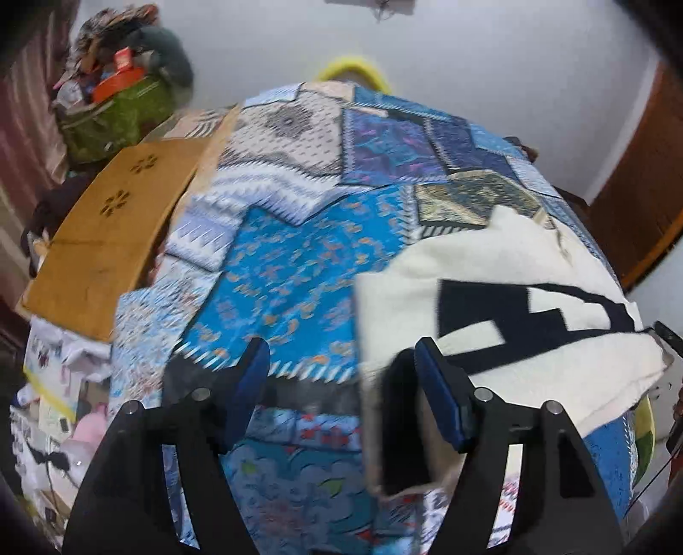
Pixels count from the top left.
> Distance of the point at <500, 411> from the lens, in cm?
~6.4 cm.
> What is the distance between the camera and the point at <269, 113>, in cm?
~45.3 cm.
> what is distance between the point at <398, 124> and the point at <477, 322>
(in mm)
~484 mm.
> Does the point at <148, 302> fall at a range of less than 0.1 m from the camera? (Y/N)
N.
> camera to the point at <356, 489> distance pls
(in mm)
~135 mm.
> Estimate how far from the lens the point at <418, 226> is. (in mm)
~280 mm.
